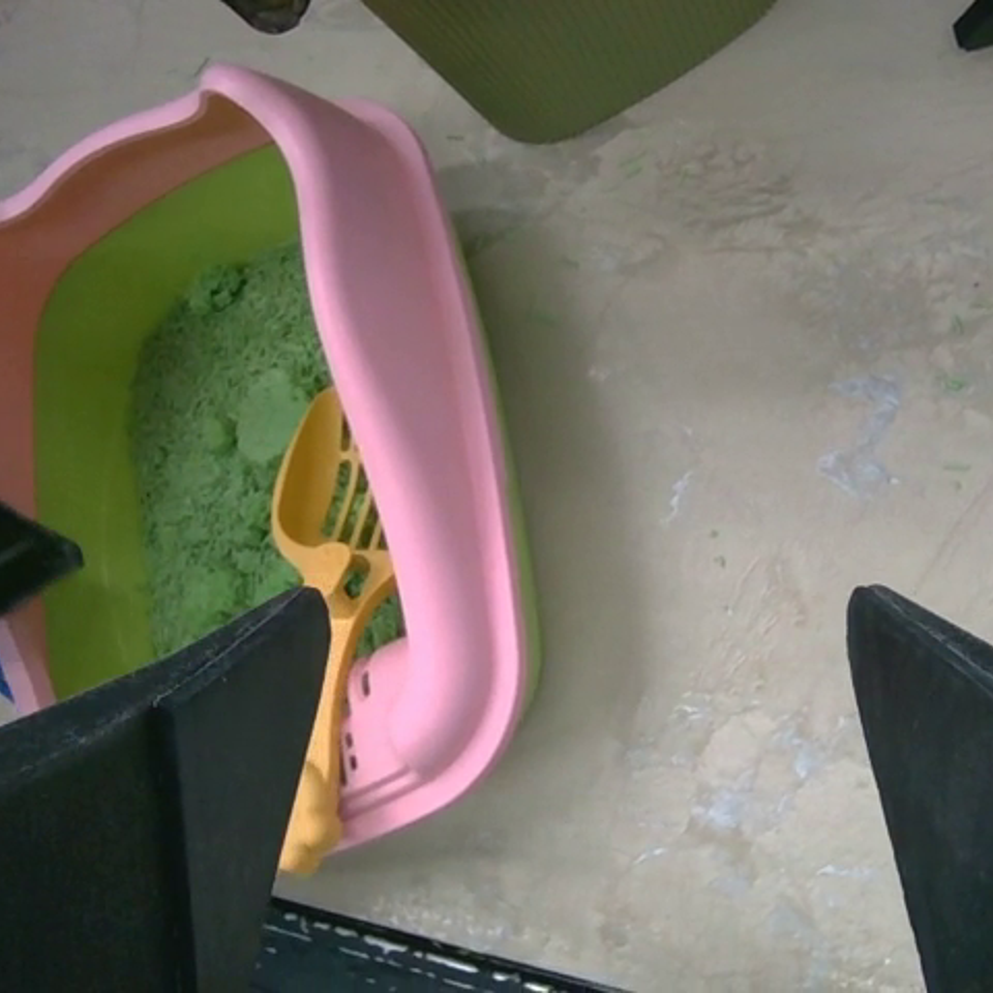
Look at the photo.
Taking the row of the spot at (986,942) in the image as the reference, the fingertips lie above it.
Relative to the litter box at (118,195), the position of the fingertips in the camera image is lower.
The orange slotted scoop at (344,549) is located 27 centimeters from the end effector's fingertips.
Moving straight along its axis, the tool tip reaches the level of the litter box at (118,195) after 33 centimeters.
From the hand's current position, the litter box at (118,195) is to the left.
